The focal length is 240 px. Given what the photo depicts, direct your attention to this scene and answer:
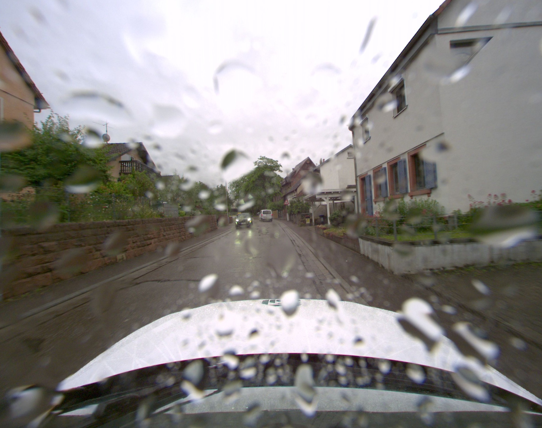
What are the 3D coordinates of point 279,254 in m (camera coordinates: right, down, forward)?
(0.33, 1.39, 8.39)

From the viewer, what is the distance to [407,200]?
25.0ft

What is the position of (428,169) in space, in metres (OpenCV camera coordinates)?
(5.29, -1.49, 7.73)

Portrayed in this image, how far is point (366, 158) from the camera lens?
13.0 m

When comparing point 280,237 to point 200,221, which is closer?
point 280,237

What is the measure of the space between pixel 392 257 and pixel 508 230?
3497 mm

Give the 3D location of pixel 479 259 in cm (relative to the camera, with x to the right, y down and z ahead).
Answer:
(449, 97, 495)

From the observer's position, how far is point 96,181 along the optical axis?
31.5 ft

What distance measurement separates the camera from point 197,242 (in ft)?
43.1

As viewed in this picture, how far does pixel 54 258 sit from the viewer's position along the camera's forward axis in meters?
6.03

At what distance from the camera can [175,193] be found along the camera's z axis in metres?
18.6

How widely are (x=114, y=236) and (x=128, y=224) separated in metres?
1.06

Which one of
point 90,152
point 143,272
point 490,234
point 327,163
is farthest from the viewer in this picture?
point 327,163

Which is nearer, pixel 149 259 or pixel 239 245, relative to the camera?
pixel 149 259

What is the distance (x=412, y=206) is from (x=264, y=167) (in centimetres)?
5597

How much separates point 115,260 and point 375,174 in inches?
472

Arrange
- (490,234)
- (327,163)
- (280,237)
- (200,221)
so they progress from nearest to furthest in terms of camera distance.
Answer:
(490,234), (280,237), (200,221), (327,163)

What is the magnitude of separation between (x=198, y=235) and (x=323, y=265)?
40.7ft

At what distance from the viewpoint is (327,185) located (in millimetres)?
25910

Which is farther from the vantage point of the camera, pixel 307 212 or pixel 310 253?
pixel 307 212

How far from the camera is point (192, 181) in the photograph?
18.7m

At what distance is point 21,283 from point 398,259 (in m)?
8.13

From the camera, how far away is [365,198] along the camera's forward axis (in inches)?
552
